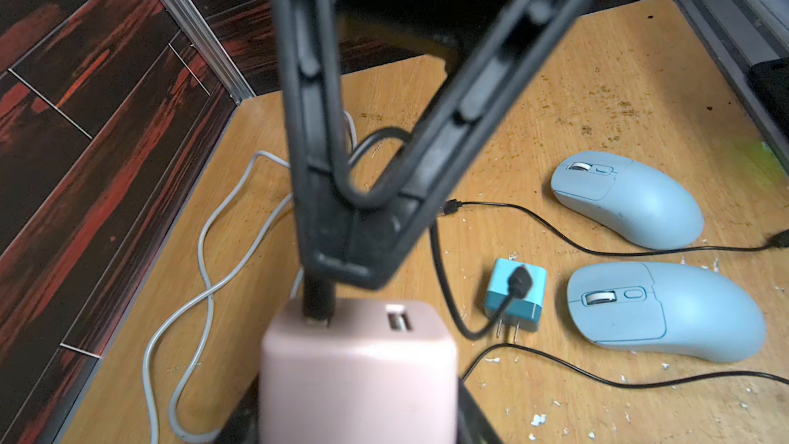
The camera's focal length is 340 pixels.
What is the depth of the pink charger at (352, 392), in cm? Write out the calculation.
Actual span ≈ 4.0 cm
Edge pixels: (259, 392), (457, 392)
Span in pixels = 457 - 259 = 198 px
Depth = focal length · actual span / span in pixels = 340 · 4.0 / 198 = 6.9 cm
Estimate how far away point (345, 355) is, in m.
0.067
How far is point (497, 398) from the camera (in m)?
0.260
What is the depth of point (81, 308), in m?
0.438
